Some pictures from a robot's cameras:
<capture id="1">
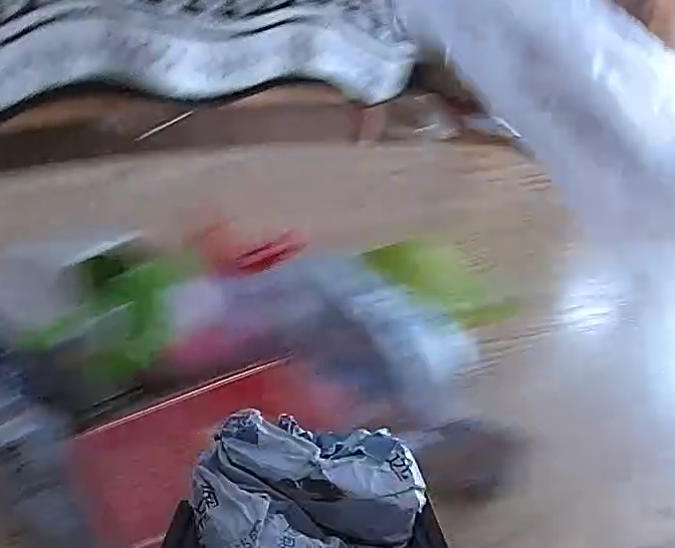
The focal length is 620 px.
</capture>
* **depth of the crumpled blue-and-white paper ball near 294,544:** 3.7 inches
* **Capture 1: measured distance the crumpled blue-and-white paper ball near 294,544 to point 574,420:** 10.5 inches
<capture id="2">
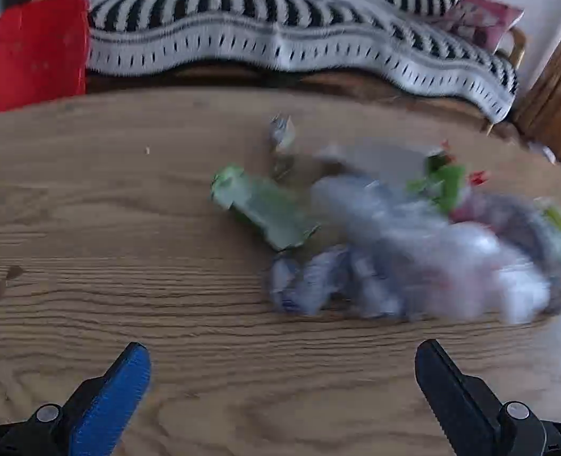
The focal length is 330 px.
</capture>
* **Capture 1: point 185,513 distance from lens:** 4.0 inches
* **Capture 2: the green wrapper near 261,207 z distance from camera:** 9.2 inches
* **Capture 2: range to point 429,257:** 6.9 inches
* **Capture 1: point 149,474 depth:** 7.5 inches
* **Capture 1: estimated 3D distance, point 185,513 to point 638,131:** 4.7 inches
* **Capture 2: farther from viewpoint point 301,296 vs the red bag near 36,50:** The red bag near 36,50
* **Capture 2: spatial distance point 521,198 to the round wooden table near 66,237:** 20.2 inches
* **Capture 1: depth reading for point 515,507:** 10.2 inches
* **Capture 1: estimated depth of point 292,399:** 9.1 inches
